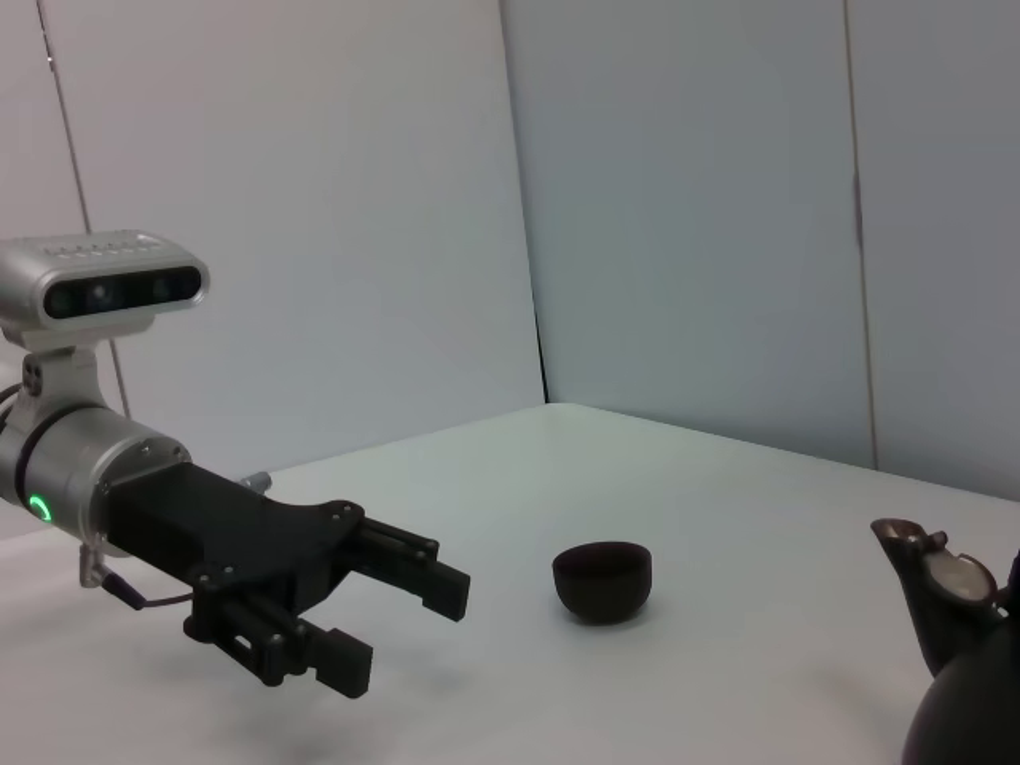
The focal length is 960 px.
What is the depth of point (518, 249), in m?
0.973
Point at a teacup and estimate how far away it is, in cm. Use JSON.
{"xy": [604, 582], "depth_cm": 46.9}
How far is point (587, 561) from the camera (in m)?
0.501
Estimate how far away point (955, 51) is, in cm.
57.5
